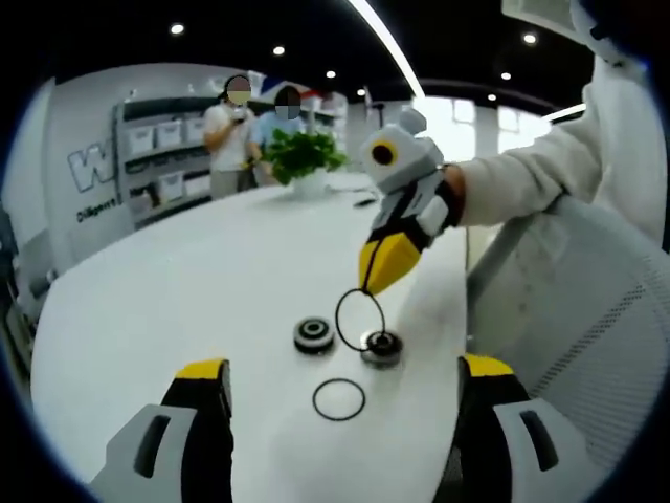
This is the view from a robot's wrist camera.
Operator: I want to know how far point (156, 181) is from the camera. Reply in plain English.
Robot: It's roughly 163.8 cm from the lens.
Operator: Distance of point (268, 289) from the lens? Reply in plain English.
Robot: It's 31.7 cm away.
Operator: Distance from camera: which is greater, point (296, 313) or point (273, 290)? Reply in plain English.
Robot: Point (273, 290), it's more distant.
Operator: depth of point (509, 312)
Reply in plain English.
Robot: Approximately 21.7 cm.
